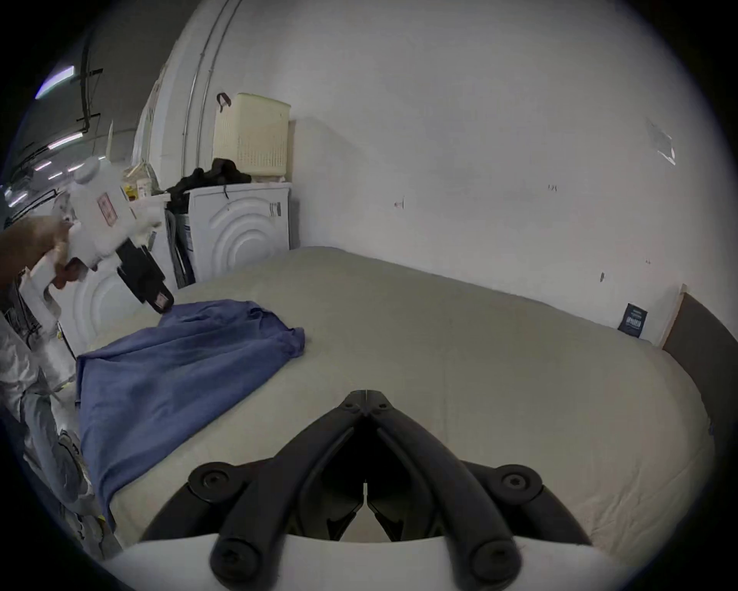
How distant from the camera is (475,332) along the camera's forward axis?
49.9cm

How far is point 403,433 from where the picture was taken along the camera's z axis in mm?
70

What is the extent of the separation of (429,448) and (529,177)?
976 millimetres

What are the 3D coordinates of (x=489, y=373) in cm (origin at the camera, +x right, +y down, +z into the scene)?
(23.1, 14.9, 36.3)

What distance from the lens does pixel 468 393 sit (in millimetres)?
320

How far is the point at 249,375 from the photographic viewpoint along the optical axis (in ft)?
0.998

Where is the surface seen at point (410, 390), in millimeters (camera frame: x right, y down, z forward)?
(66, 151, 327)

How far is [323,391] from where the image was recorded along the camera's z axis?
0.312 metres

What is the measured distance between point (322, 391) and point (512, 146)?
3.349ft

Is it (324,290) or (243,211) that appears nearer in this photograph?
(324,290)

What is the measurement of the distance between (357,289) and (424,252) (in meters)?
0.434

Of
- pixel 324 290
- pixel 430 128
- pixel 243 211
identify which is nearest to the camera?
pixel 324 290

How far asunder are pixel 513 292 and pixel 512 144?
62.2cm

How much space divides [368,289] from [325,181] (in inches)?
29.38

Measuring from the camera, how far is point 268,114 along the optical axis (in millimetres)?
811

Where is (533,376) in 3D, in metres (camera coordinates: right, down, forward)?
(0.337, 0.166, 0.346)

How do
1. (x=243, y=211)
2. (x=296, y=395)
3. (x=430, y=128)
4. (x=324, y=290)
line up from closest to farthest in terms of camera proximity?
(x=296, y=395) → (x=324, y=290) → (x=430, y=128) → (x=243, y=211)

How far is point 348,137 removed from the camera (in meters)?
0.916

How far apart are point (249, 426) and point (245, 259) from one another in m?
0.905

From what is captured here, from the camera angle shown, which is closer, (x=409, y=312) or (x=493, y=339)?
(x=493, y=339)

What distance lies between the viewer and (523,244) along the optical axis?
72.8cm

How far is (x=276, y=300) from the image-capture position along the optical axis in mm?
565

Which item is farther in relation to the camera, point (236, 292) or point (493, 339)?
point (236, 292)
